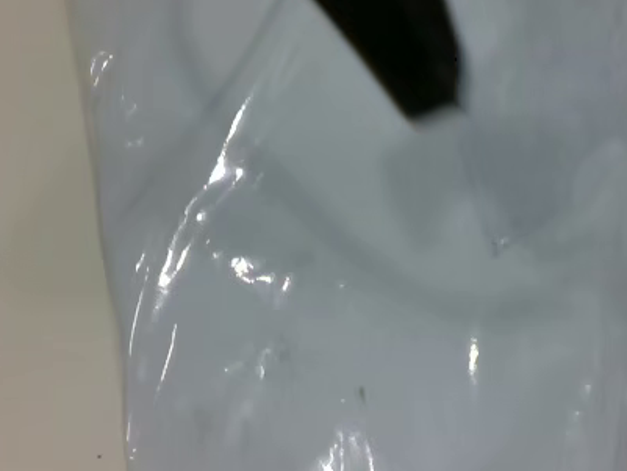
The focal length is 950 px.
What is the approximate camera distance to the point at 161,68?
29.0 centimetres

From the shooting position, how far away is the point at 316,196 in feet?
0.841

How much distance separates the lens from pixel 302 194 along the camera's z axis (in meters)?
0.258

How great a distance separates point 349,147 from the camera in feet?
0.843

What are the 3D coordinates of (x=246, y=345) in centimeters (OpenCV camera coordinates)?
(-1.8, 2.9, 25.0)

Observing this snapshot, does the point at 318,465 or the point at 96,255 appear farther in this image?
the point at 96,255

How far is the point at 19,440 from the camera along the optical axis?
0.272 meters

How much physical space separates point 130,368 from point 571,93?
0.455ft

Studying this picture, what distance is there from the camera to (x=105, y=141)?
0.291 metres

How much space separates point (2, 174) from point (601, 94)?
0.193m

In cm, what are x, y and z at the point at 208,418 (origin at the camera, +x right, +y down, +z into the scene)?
(-2.7, 4.7, 24.7)

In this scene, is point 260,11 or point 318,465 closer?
point 318,465

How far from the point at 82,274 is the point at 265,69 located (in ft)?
0.262

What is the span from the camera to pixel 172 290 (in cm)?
26.4

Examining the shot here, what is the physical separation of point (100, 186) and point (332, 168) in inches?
2.94

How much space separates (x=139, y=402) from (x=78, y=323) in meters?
0.033

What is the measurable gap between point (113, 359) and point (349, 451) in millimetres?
75

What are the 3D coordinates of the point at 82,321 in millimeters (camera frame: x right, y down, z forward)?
(-66, 24, 274)

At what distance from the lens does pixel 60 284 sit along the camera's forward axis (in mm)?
282

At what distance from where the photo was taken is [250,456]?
0.785 feet

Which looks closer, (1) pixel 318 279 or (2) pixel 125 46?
(1) pixel 318 279
